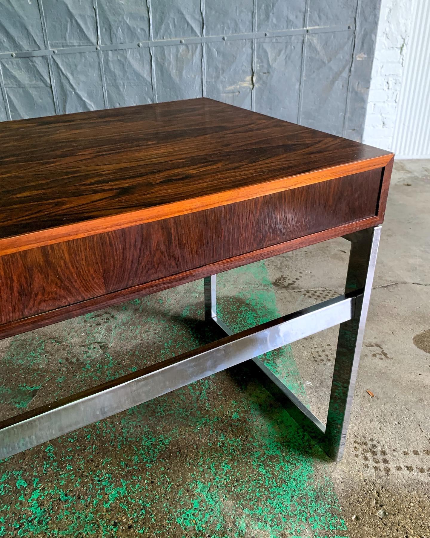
1. How far back from the lens is the chrome leg near (343, 348)?
Somewhere near 1.48 metres.
2. How far back from the lens is the surface at (201, 254)?
Somewhere near 1.23 metres.
3. How far back from the lens is the surface at (247, 303)?
Somewhere near 2.06 metres.
4. How far back from the lens is the surface at (233, 254)?
Somewhere near 1.25 metres.
5. How far back from the lens is the surface at (126, 396)?
Somewhere near 1.34 metres.
